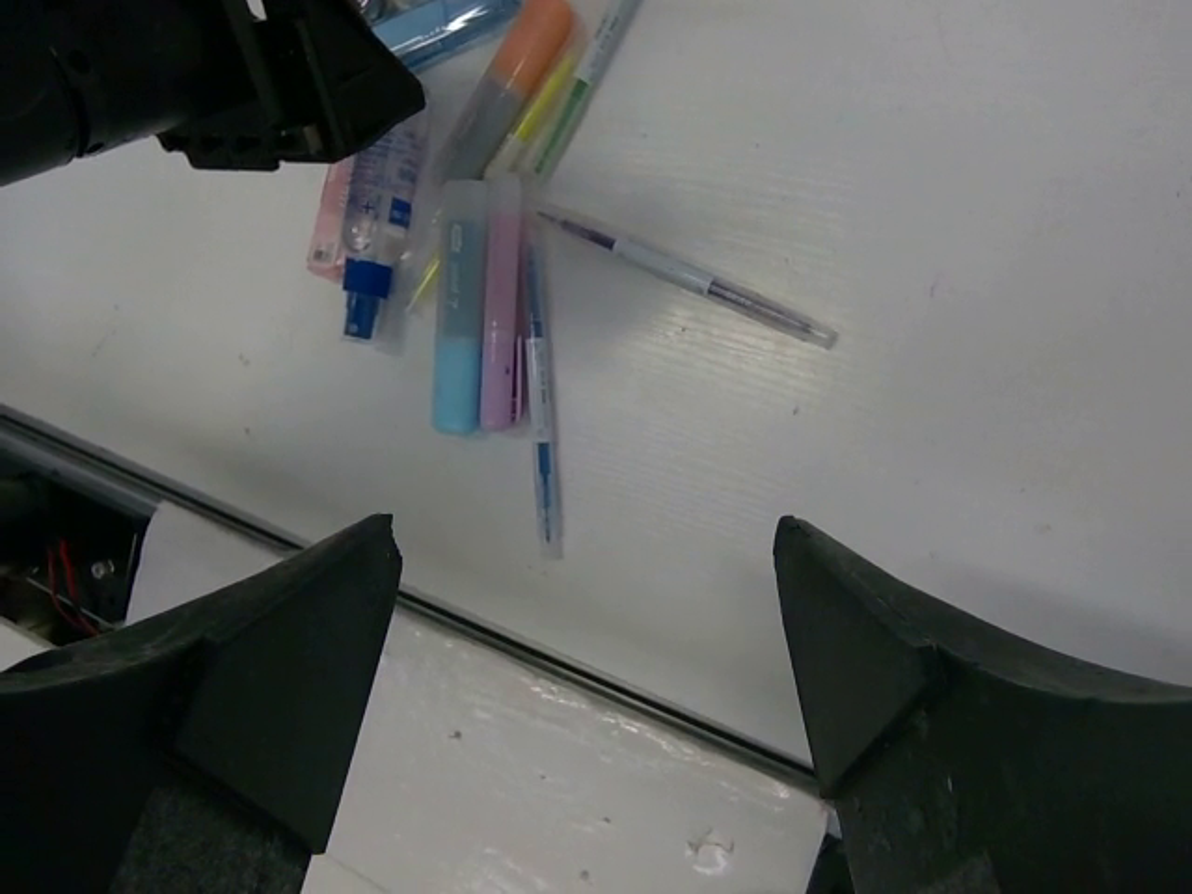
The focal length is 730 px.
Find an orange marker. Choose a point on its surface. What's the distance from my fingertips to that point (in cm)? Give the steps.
Where the fingertips would meet: at (583, 535), depth ≈ 14.9 cm
Orange marker: at (541, 32), depth ≈ 32.7 cm
Forward = object depth - fingertip depth = 32.7 - 14.9 = 17.8 cm
Right of the fingertips ≈ -2.6 cm
Down from the fingertips ≈ -20.3 cm
Straight-line distance = √(forward² + right² + down²) = √(17.8² + (-2.6)² + (-20.3)²) = 27.1 cm
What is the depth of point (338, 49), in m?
0.278
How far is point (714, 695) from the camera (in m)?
0.311
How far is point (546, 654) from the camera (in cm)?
34.1
